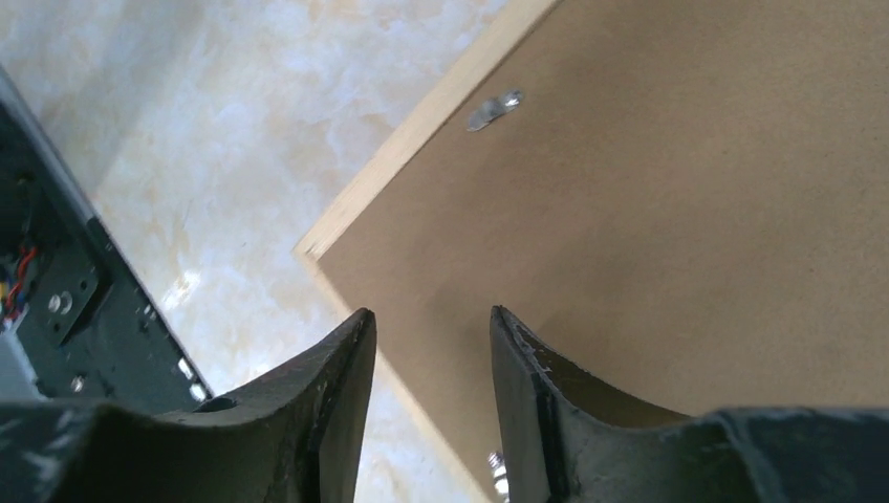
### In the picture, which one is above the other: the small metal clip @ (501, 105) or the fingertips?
The small metal clip @ (501, 105).

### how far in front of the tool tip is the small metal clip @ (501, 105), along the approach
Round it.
About 8 cm.

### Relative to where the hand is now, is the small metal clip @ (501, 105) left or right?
Right.

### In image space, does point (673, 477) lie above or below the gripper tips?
Below.

